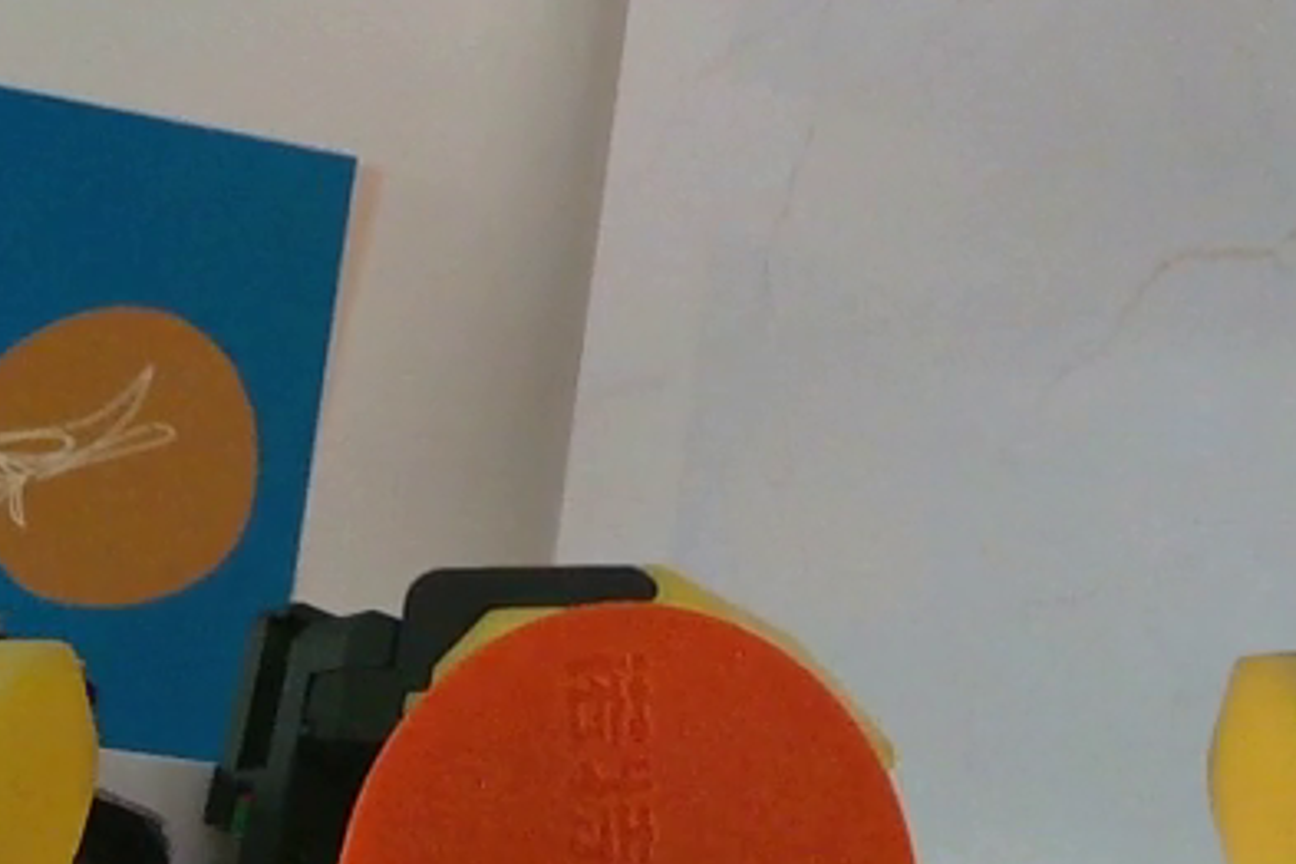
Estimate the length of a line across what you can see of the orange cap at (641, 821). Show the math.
Actual span: about 4.7 cm
Opposite edges: (354, 821), (901, 821)
Span in the image = 901 - 354 = 547 px
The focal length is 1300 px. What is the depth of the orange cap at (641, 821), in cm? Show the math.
Depth = focal length * actual span / span in the image = 1300 * 4.7 / 547 = 11.2 cm
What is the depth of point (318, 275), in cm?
76.0
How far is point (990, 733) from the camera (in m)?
0.433
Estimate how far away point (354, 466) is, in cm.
76.2
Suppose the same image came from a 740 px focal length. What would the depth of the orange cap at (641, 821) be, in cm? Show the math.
Depth = focal length * actual span / span in the image = 740 * 4.7 / 547 = 6.4 cm
